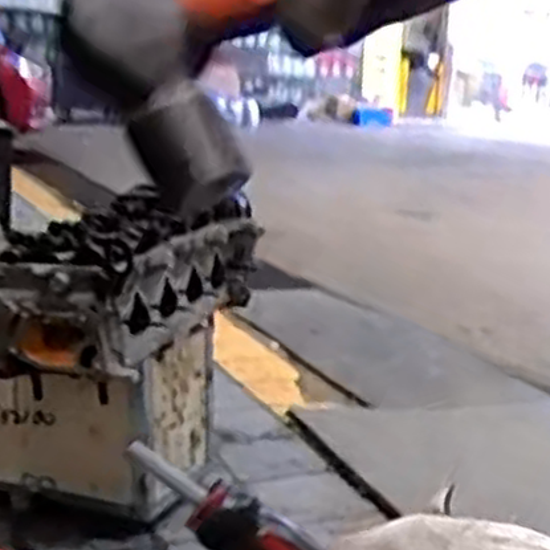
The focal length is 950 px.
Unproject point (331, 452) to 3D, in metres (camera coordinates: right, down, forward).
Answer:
(0.091, 0.286, 1.505)

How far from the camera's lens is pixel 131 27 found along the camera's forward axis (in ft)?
1.106

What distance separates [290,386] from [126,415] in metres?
0.747

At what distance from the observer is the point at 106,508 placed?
45.80 inches

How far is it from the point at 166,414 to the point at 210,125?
35.67 inches

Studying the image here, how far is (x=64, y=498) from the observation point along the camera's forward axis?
1.185 meters

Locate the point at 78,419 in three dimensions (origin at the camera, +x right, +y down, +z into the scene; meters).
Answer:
(-0.229, 0.171, 1.125)

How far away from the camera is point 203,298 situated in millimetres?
1230

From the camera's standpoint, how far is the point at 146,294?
1074mm

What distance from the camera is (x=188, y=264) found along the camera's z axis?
1179 millimetres

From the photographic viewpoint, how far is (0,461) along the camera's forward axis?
48.59 inches

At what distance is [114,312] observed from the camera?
3.320ft

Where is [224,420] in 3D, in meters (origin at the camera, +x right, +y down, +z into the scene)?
(-0.081, 0.237, 1.532)

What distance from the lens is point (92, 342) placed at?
102.1 centimetres
